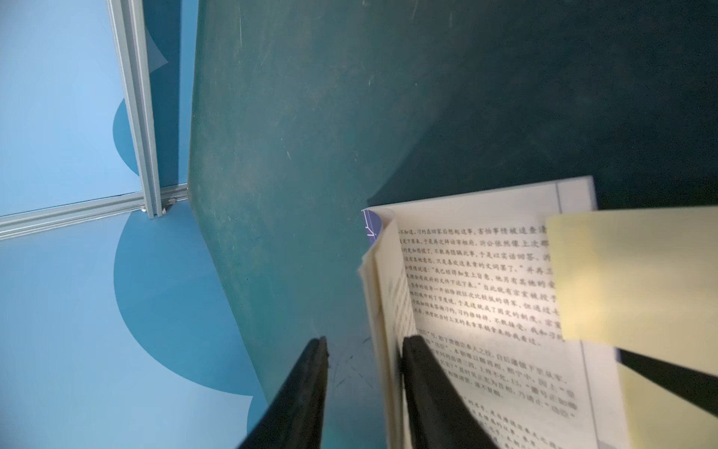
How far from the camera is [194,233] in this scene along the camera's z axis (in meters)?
0.733

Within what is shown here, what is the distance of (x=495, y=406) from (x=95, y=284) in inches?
33.09

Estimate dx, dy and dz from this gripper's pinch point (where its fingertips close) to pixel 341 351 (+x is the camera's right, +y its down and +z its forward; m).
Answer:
(-0.017, 0.085, 0.178)

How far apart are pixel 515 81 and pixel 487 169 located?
3.7cm

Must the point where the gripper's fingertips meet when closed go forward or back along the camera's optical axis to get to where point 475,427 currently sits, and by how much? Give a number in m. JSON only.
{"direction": "back", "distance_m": 0.035}

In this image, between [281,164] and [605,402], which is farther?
[281,164]

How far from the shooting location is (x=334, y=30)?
176mm

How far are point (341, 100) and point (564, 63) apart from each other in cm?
13.1

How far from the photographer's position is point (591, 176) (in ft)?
0.328

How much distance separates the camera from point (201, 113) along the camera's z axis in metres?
0.445

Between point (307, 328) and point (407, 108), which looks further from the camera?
point (307, 328)

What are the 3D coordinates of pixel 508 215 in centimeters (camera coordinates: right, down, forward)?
(7.4, -0.1, 12.4)

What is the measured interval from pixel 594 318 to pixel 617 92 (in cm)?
8.4

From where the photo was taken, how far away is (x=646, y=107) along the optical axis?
0.086 meters

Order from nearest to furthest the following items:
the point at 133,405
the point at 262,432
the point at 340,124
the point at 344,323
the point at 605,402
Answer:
1. the point at 262,432
2. the point at 605,402
3. the point at 340,124
4. the point at 344,323
5. the point at 133,405

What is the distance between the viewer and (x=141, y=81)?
1.278 ft

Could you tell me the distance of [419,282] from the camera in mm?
173

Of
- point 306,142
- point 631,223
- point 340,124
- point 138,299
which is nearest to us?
point 631,223

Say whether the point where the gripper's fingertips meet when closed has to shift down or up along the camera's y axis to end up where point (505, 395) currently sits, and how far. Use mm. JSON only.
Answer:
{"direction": "down", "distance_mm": 47}

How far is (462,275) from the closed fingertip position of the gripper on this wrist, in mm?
84

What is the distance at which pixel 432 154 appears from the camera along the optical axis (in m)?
0.145

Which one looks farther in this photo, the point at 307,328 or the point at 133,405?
the point at 133,405

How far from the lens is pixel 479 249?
13.8cm

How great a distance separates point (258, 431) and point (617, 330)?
138 millimetres

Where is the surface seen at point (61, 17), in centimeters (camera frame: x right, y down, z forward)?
(-43.2, -27.1, 36.5)

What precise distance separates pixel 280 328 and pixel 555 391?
0.363 m

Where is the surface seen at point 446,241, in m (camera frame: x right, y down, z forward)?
(0.054, 0.014, 0.151)
